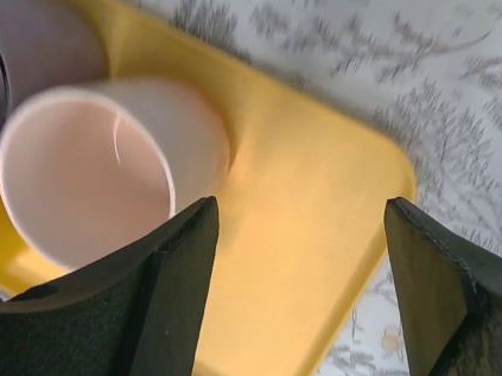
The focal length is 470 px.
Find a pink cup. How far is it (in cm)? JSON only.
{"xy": [86, 172], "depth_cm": 25.8}
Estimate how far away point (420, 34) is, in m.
0.252
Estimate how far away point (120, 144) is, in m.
0.284
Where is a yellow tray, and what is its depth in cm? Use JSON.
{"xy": [311, 237], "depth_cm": 28.7}
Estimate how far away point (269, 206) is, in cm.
28.7
